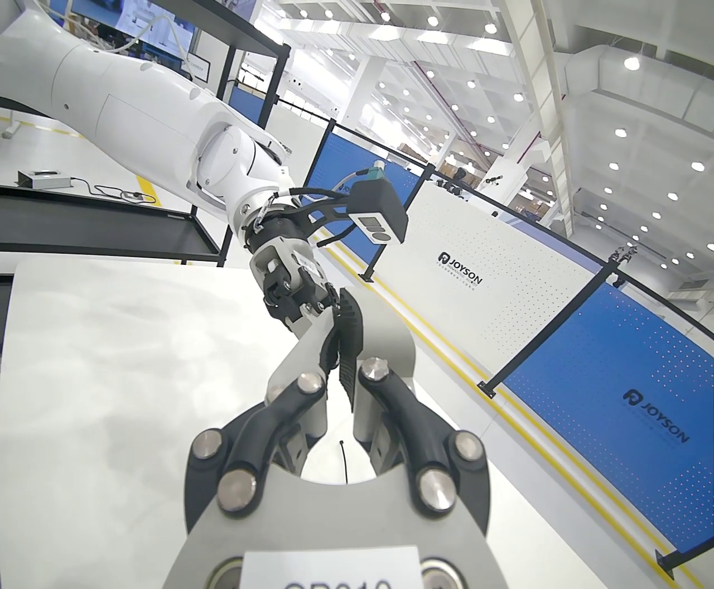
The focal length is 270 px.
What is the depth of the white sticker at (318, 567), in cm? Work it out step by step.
True span ≈ 3.2 cm
Edges: (242, 567), (420, 567)
Apparent span = 420 − 242 = 178 px
Depth = focal length × true span / apparent span = 270 × 3.2 / 178 = 4.9 cm
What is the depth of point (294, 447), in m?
0.077
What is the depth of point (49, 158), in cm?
162.3
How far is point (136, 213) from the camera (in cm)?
90.9
